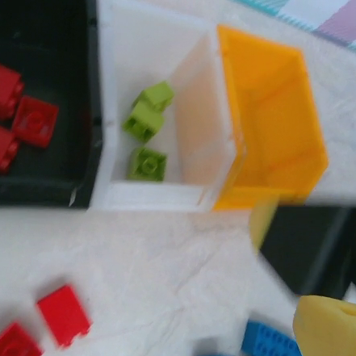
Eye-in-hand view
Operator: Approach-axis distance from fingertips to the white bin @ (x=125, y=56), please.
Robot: 0.284 metres.
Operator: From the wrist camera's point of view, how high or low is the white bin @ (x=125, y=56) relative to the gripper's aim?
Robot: 0.057 metres up in the wrist view.
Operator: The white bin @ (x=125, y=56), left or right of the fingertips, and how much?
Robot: I'd say 0.011 metres to the left.
